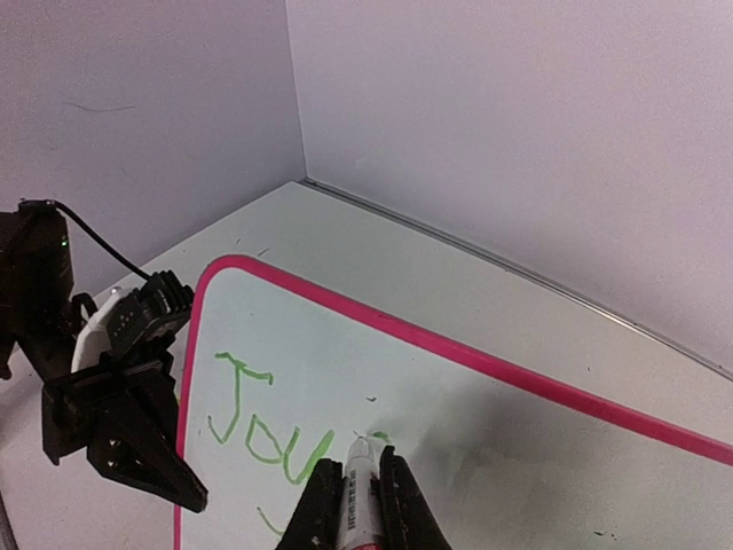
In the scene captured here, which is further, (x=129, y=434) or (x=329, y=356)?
(x=129, y=434)

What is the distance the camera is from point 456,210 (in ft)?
2.020

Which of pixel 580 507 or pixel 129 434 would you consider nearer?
pixel 580 507

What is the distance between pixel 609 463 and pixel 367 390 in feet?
0.308

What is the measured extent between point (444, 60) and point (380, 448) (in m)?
0.514

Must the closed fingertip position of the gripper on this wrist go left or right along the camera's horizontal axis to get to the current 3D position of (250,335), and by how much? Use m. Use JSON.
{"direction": "left", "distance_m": 0.048}

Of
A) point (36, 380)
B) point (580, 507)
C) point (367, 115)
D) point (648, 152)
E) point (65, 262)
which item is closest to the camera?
point (580, 507)

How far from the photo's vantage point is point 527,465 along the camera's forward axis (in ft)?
0.393

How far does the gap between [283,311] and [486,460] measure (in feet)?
0.316

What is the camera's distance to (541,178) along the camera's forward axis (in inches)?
18.87

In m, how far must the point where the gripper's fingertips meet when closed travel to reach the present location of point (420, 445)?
0.048

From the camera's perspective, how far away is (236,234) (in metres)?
0.659

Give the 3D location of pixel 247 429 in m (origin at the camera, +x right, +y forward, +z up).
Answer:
(-0.051, 0.171, -0.070)

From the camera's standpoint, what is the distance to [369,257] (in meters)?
0.584

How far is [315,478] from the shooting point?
0.086 meters

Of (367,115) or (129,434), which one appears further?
(367,115)

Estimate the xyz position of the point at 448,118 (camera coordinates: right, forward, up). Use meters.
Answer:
(0.133, 0.534, 0.232)

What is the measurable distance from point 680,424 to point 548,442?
38.0 centimetres

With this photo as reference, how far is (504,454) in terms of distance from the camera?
0.404ft

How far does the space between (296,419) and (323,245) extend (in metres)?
0.469

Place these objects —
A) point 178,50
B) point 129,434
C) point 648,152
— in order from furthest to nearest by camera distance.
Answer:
point 178,50
point 648,152
point 129,434

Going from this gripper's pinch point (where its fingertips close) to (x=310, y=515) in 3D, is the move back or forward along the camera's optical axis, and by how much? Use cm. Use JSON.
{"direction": "back", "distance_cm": 2.5}

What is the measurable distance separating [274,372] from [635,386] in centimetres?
42.6

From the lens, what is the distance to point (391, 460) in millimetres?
91

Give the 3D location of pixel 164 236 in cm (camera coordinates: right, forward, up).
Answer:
(-34.7, 65.4, 7.5)

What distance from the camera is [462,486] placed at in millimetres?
130

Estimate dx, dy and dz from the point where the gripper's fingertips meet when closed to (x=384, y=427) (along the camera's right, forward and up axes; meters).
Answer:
(0.008, 0.048, -0.005)
